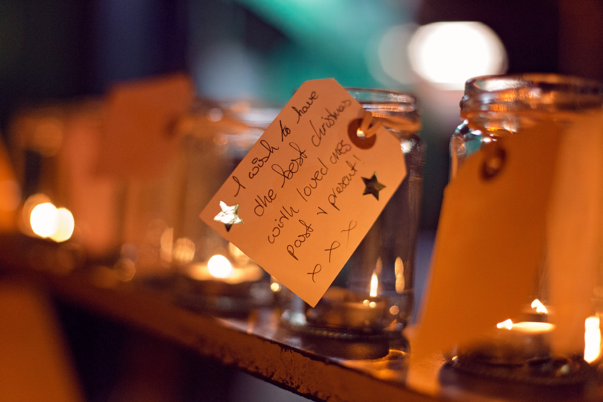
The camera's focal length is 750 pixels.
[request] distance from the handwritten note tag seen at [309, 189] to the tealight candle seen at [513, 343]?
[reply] about 10.6 cm
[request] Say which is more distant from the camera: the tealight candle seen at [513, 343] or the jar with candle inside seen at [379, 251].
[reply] the jar with candle inside
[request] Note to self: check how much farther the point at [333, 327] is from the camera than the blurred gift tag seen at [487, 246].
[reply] about 4.9 cm
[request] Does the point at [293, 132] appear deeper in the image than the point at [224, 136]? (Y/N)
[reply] N
